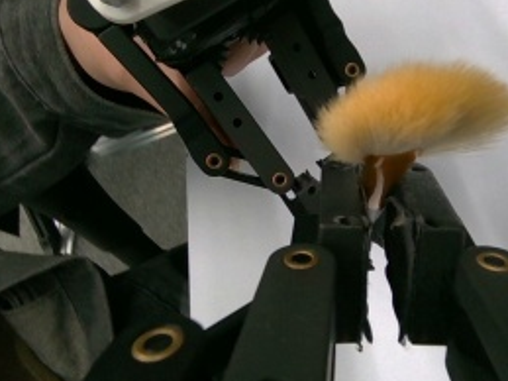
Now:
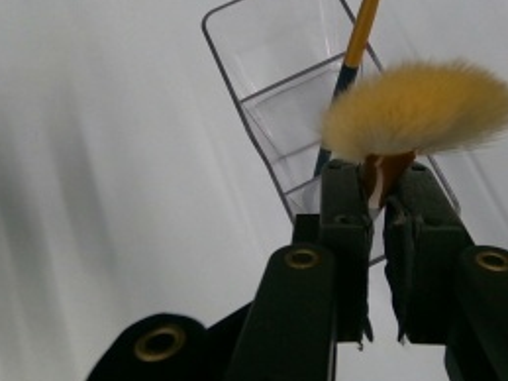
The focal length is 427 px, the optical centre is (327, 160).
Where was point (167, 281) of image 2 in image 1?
[500, 157]
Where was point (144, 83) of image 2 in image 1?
out of view
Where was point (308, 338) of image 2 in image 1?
on the gripper
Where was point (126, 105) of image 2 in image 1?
[443, 16]
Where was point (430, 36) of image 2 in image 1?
out of view
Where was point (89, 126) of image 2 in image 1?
[407, 34]
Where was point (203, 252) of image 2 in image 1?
out of view
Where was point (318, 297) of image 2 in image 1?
on the gripper
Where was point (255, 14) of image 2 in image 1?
out of view
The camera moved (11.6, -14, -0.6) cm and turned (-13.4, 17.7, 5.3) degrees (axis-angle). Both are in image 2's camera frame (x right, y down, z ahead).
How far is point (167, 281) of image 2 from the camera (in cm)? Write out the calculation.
Same point in image 1: (500, 157)
Lens distortion: small
Corrected for the turn = (500, 157) rotated by (13.4, -17.7, -5.3) degrees = (357, 49)
Parallax in y = 49 − 281 = -232 px
Pixels from centre = 49 − 160 = -111 px
Depth = (focal length × move down − pixels from centre × move ahead) / parallax = (427 × (-14) − (-111) × (-0.6)) / (-232) = (-5978 − 66.6) / (-232) = -6044.6 / (-232) = 26.1 cm
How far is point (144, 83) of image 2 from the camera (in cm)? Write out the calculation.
Same point in image 1: out of view, so can't triangulate
Estimated depth ≈ 29.4 cm
